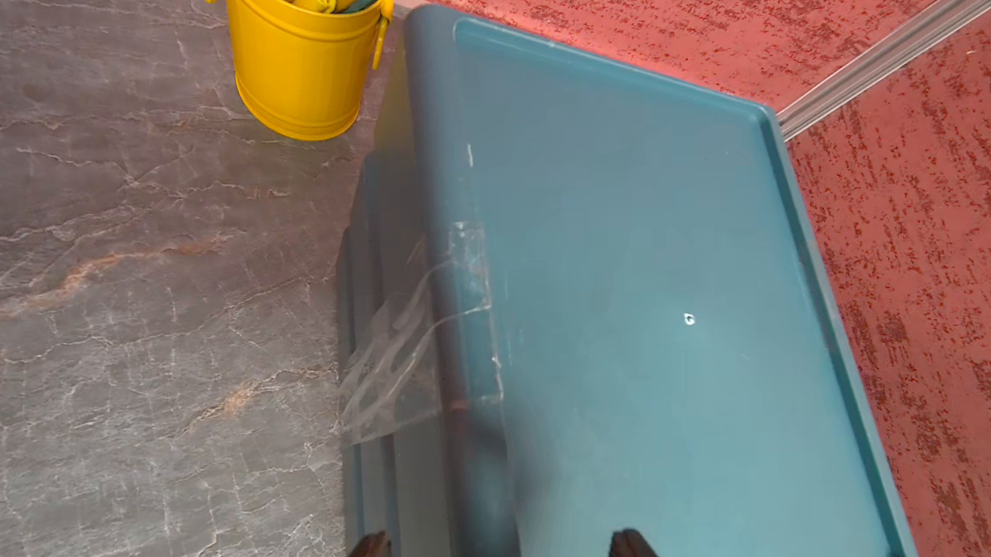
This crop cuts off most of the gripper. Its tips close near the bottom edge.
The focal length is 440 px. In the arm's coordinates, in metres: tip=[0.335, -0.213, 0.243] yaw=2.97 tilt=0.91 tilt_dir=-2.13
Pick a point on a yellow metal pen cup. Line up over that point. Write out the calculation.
Yellow metal pen cup: pixel (306, 55)
Going straight down, the gripper lands at: (485, 548)
Offset right in the image: about -0.063 m
Offset up in the image: about 0.248 m
Image right, in the arm's axes = (cos(yaw), sin(yaw)) = (cos(2.97), sin(2.97)) = (-0.985, 0.171)
Image up, in the arm's axes = (-sin(yaw), cos(yaw)) = (-0.171, -0.985)
Move = offset right * image right + offset up * image up = -0.063 * (-0.985, 0.171) + 0.248 * (-0.171, -0.985) = (0.020, -0.255) m
Target = tip + move = (0.335, -0.213) + (0.020, -0.255) = (0.355, -0.468) m
Distance to move = sqrt(0.020^2 + (-0.255)^2) = 0.256 m
Lined up to begin with (within 0.02 m)? 0.256 >= 0.02, so no
